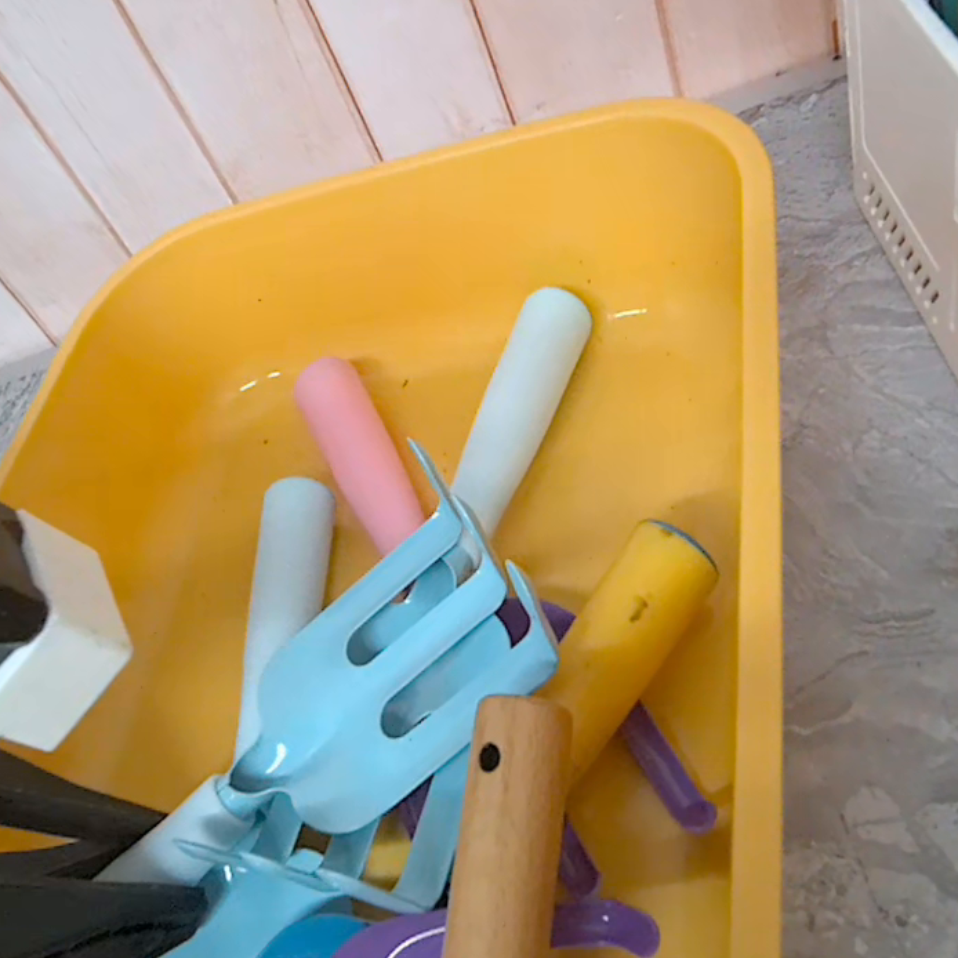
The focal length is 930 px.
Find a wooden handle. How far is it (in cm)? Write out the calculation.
Position in the image: (511, 813)
Edge pixels: (450, 906), (552, 917)
Span in pixels = √((552 − 450)² + (917 − 906)²) = 103 px
Real span ≈ 2.2 cm
Distance = focal length × real span ÷ span in pixels = 930 × 2.2 ÷ 103 = 19.9 cm
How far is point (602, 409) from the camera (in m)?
0.311
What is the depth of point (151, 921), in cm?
23.8
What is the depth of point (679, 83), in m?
0.406
